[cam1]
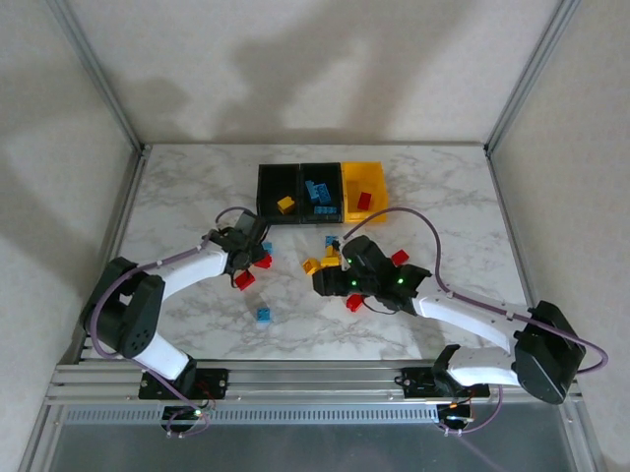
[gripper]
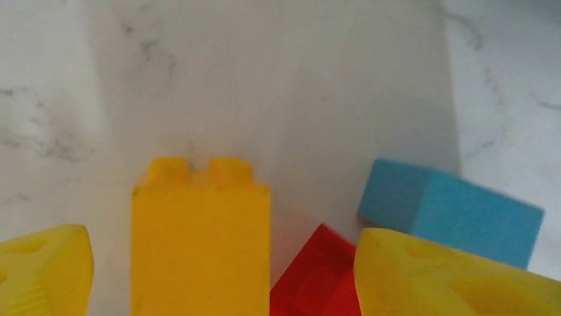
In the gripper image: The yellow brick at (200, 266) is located 0.8 centimeters from the end effector's fingertips.
